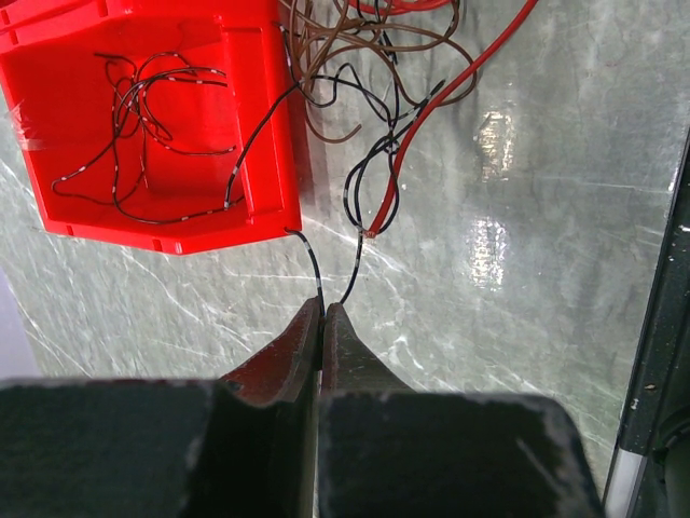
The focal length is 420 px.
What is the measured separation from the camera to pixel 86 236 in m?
0.261

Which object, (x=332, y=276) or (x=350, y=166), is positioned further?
(x=332, y=276)

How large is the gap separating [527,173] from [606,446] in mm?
148

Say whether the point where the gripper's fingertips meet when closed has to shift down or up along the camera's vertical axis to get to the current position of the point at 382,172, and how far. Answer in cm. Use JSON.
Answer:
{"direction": "up", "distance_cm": 6.7}

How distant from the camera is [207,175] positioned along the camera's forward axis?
298 millimetres

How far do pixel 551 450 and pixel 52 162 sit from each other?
0.331m

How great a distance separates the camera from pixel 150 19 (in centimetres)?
18.9

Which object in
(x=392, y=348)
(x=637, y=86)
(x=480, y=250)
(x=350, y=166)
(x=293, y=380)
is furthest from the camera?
(x=392, y=348)

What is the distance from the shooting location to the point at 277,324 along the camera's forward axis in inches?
12.39

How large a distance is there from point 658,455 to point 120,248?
0.421 metres

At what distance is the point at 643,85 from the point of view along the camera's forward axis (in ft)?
0.531

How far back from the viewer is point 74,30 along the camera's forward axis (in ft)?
0.673

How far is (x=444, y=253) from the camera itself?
0.228 meters

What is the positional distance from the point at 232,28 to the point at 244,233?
99 millimetres

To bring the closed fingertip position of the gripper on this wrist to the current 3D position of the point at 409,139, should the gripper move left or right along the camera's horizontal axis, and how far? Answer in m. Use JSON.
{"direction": "right", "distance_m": 0.039}

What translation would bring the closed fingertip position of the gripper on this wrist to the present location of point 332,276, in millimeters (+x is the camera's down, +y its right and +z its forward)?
(-8, -1, 123)

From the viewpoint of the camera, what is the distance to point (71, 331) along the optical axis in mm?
514

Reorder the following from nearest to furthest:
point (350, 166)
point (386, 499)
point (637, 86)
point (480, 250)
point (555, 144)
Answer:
point (386, 499) < point (637, 86) < point (555, 144) < point (480, 250) < point (350, 166)

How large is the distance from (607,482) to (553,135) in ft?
0.604

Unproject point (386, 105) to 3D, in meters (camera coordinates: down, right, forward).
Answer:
(-0.081, 0.022, 0.217)

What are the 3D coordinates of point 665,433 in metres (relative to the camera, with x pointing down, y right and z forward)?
(0.079, 0.148, 0.192)

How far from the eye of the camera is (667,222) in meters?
0.172

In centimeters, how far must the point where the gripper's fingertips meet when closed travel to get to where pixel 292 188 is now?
10.2

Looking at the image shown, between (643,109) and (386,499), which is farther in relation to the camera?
(643,109)

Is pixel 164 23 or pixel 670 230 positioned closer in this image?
pixel 670 230

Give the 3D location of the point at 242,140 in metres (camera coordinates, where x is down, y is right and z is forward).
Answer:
(-0.062, -0.052, 0.216)

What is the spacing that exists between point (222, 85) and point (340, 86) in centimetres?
8.5
